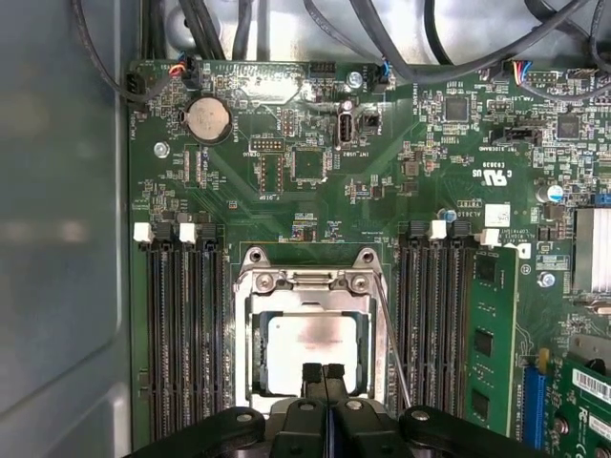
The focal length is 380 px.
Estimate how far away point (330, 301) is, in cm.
18.3
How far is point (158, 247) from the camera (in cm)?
18.0
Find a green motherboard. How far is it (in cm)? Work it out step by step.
Pixel: (312, 164)
Edge pixels: (131, 252), (587, 262)
Apparent size = √((587 − 131)² + (262 − 252)²) = 456 px
Physical size ≈ 22.6 cm
Depth = focal length × physical size / apparent size = 380 × 22.6 / 456 = 18.8 cm
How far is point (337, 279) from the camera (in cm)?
18.5
